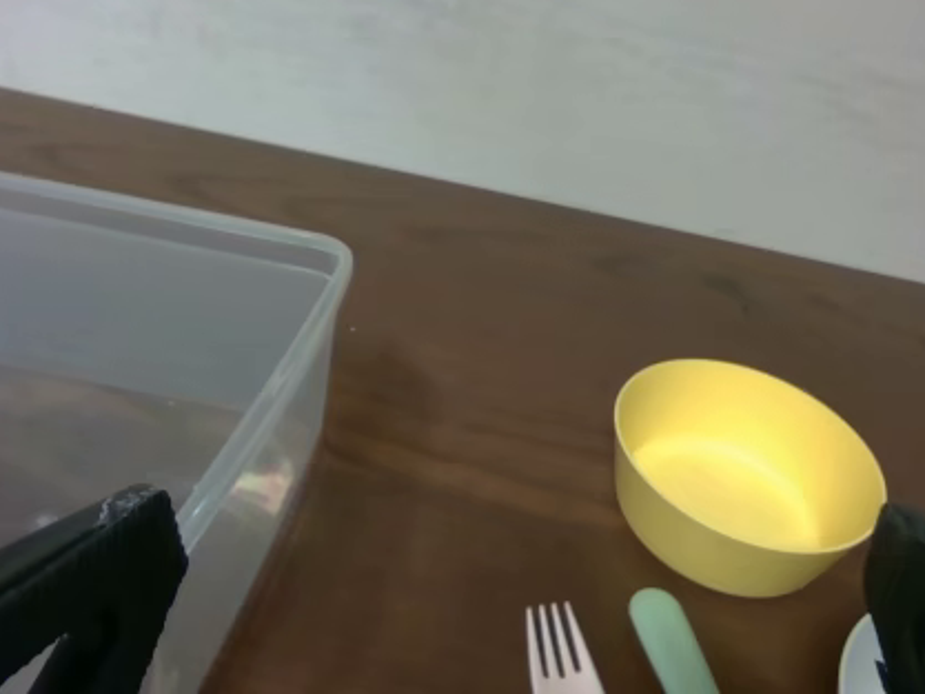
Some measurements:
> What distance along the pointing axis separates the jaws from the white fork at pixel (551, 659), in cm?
11.1 cm.
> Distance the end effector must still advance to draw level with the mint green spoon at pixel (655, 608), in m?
0.135 m.
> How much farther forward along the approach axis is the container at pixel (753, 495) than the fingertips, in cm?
21.0 cm.
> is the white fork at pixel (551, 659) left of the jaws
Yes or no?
No.
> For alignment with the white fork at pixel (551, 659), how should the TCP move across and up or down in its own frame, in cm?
1.3 cm right / 16.0 cm down.
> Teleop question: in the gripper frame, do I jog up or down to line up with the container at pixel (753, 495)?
Down.
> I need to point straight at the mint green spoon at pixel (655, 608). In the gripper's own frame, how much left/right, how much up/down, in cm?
5.6 cm right / 16.0 cm down.
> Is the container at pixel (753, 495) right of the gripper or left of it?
Right.
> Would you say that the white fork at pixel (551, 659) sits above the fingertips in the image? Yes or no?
No.
